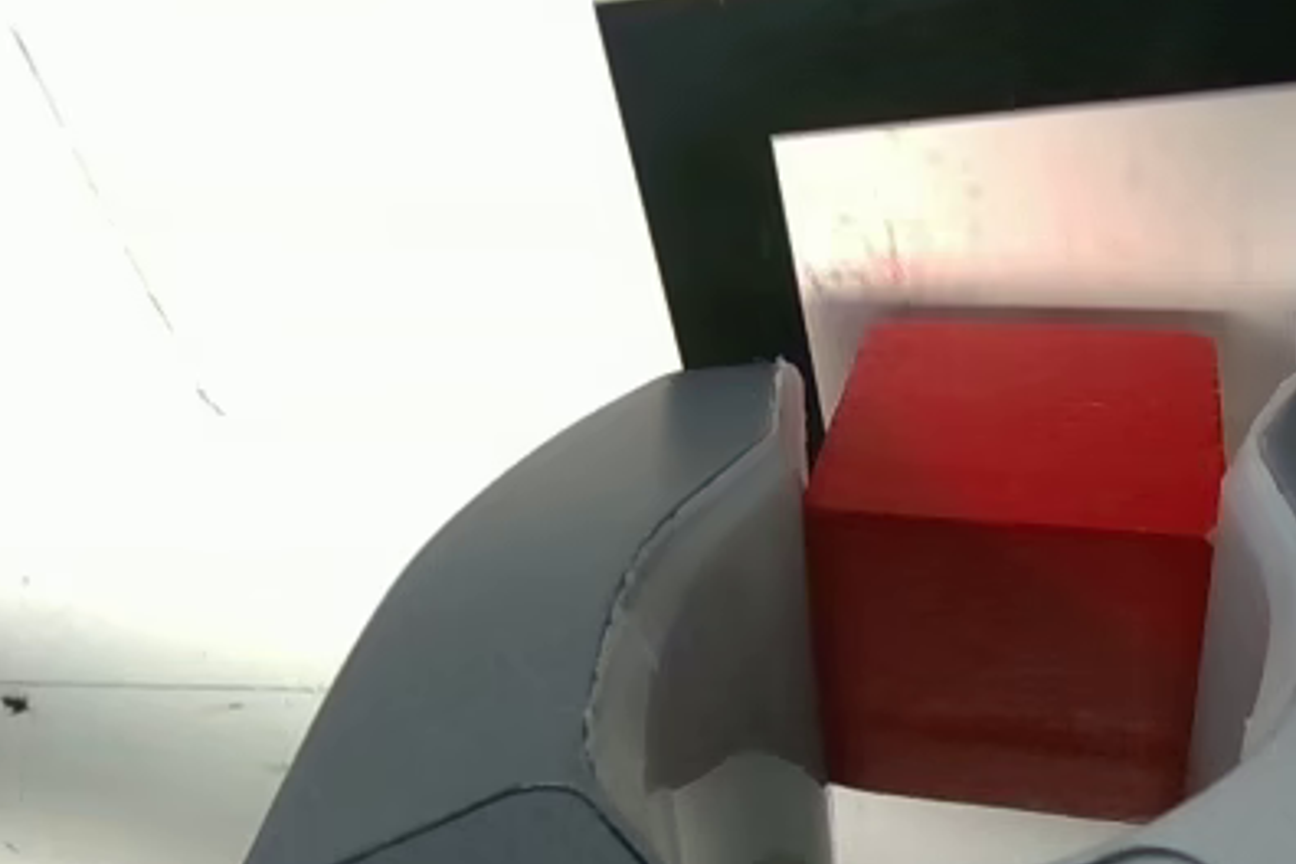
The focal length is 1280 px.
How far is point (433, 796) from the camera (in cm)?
7.6
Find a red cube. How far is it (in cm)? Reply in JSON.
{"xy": [1016, 564], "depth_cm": 11.6}
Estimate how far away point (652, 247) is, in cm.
16.5
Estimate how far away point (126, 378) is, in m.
0.195
